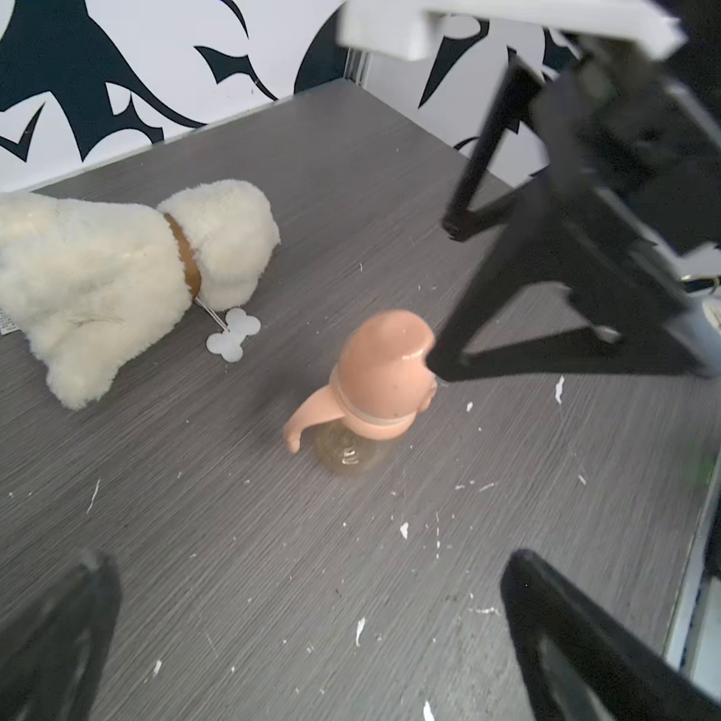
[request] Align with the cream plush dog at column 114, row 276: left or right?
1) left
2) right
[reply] 1
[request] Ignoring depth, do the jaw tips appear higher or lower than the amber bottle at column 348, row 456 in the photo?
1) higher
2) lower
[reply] 2
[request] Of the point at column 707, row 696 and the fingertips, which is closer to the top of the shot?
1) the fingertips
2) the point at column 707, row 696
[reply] 1
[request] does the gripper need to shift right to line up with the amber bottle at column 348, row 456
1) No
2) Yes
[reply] 2
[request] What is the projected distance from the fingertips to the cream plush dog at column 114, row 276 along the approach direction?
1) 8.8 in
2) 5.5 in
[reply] 1
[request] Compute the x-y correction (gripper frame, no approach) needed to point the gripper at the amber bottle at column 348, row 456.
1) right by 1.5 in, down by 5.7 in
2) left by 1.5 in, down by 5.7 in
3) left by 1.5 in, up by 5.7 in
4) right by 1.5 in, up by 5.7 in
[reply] 1
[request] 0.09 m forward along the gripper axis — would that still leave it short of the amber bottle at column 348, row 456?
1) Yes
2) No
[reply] 1
